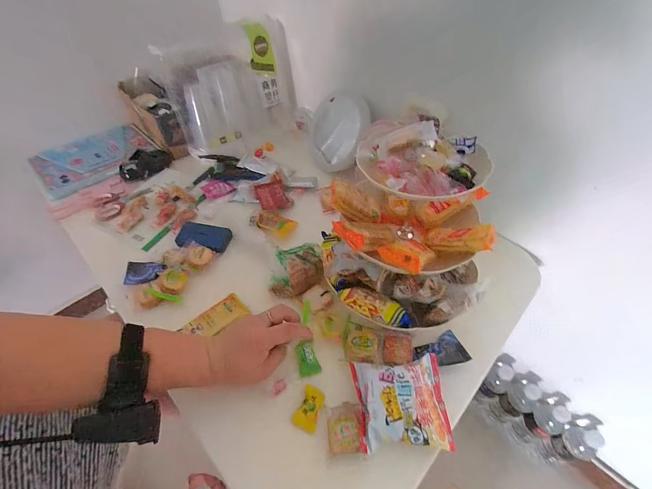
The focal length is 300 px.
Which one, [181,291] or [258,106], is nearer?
[181,291]

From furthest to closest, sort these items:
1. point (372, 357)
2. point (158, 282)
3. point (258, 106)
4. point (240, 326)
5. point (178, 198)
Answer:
point (258, 106) > point (178, 198) > point (158, 282) > point (372, 357) > point (240, 326)

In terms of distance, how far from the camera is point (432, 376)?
0.39m

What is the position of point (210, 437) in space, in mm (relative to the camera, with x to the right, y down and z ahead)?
(-140, 235, 367)

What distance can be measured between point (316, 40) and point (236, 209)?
0.44m

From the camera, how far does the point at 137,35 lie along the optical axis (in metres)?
0.63

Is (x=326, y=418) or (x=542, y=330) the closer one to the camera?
(x=326, y=418)

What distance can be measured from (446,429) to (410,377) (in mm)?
67

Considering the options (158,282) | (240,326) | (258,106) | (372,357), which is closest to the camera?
(240,326)

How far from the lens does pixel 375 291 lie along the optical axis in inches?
16.42

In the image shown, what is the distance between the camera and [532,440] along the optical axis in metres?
0.78

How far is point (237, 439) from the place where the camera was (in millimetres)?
368

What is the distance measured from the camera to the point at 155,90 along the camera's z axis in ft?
2.50

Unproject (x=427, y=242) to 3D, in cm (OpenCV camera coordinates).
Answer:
(13.7, -0.3, 41.0)

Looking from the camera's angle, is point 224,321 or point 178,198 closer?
point 224,321

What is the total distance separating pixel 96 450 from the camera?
39.8 centimetres

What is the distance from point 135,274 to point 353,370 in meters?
0.39

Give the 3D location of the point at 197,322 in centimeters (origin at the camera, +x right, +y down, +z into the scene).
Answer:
(-19.1, 11.6, 45.0)

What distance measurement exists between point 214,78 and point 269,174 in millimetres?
238

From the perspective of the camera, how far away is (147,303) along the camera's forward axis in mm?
468

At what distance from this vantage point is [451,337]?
43.6 cm

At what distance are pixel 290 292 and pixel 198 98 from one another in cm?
48.4

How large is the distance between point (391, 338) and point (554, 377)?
545 mm
